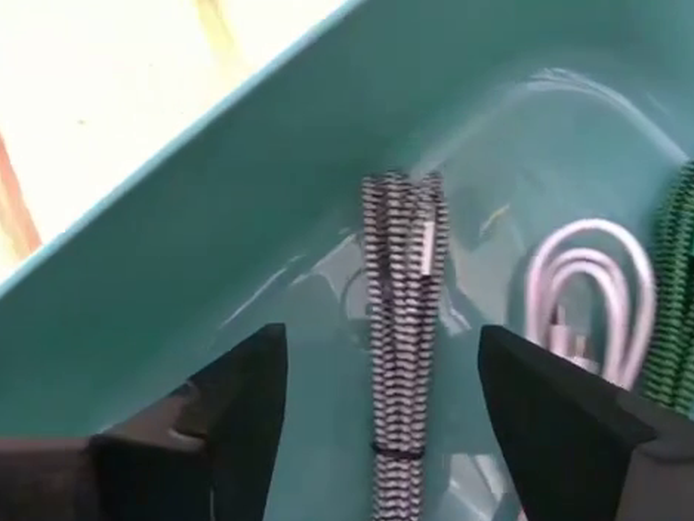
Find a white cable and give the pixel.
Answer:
(591, 284)

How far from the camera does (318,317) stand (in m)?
0.162

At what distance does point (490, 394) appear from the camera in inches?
3.89

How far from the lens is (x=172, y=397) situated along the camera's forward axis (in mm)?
71

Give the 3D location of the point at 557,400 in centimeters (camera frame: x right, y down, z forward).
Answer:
(3.3, 2.2, 7.3)

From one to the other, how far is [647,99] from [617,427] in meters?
0.141

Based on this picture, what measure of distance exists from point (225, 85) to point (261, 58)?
0.017m

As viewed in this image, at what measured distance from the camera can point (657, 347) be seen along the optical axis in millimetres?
142

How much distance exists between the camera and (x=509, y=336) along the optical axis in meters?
0.096

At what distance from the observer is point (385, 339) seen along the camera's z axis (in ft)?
0.469

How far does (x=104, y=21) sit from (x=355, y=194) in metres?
0.128

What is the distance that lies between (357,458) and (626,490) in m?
0.107

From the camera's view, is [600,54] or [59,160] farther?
[59,160]

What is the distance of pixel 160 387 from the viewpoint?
0.158 metres

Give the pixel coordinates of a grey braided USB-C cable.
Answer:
(403,277)

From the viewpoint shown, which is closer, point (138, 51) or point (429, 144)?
point (429, 144)

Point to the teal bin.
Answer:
(246, 159)

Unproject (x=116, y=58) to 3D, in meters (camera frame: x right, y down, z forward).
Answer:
(-0.091, -0.080, 0.190)

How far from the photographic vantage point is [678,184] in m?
0.153

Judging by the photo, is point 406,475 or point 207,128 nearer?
point 207,128
